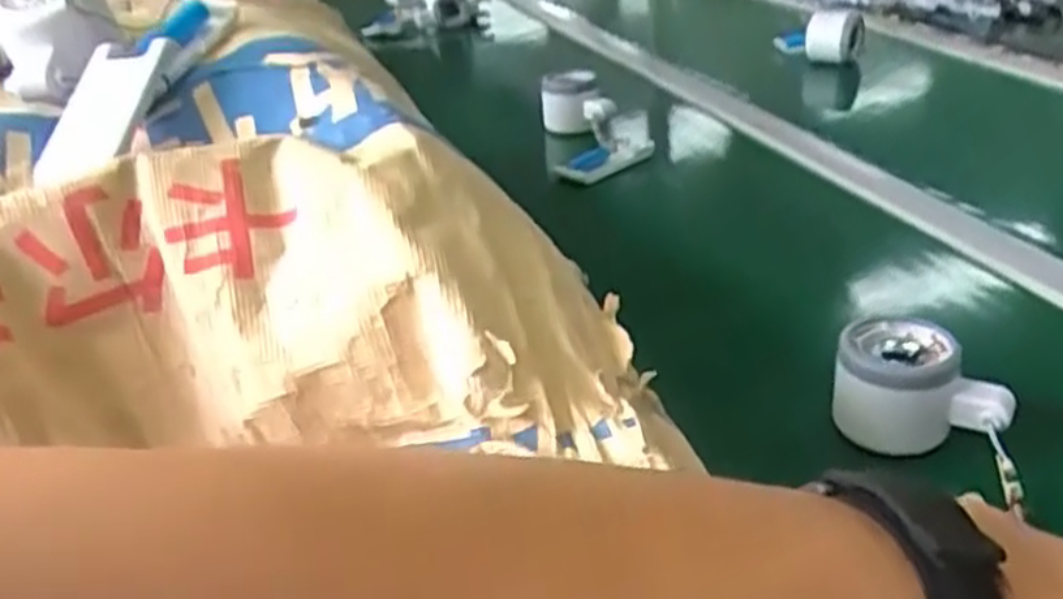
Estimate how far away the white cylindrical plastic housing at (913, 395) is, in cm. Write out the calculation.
Edge pixels: (831, 400), (1016, 400)
True span: about 9.3 cm
Span in pixels = 1016 - 831 = 185 px
Focal length: about 950 px
Depth = focal length * true span / span in pixels = 950 * 9.3 / 185 = 47.8 cm
